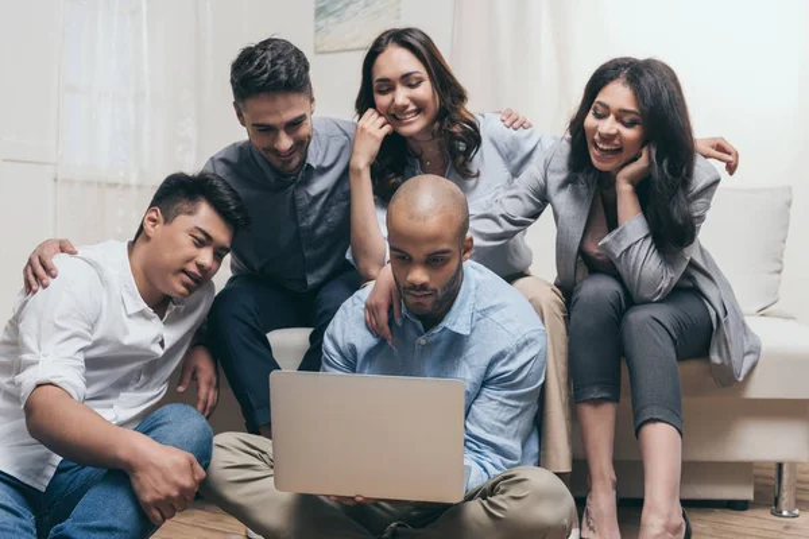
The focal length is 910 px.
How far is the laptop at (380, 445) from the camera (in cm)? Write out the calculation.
Edges: (271, 432), (463, 442)
True size ≈ 29.4 cm
Size in pixels = √((463 - 271)² + (442 - 432)²) = 192 px
Distance = focal length × true size / size in pixels = 910 × 29.4 / 192 = 139.3 cm
